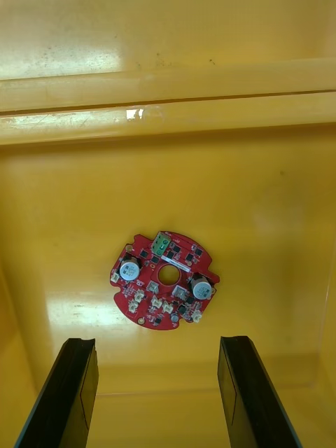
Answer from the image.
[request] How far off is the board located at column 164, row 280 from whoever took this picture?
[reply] 9.6 in
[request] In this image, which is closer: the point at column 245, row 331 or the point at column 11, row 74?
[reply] The point at column 11, row 74
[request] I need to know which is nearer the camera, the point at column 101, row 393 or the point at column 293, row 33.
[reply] The point at column 293, row 33
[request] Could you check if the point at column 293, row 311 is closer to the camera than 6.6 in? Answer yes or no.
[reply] No
